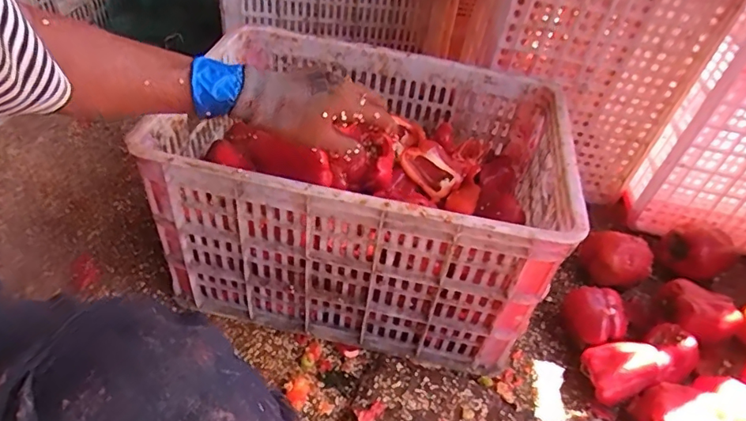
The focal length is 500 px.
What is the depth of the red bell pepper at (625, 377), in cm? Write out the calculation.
Opposite edges: (580, 361), (670, 361)
Real span ≈ 12.8 cm
Span in pixels = 670 - 580 = 90 px
Distance = focal length · real span / span in pixels = 500 · 12.8 / 90 = 71.1 cm
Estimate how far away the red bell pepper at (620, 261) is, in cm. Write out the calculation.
Opposite edges: (577, 257), (653, 257)
Real span ≈ 12.9 cm
Span in pixels = 653 - 577 = 76 px
Distance = focal length · real span / span in pixels = 500 · 12.9 / 76 = 84.9 cm
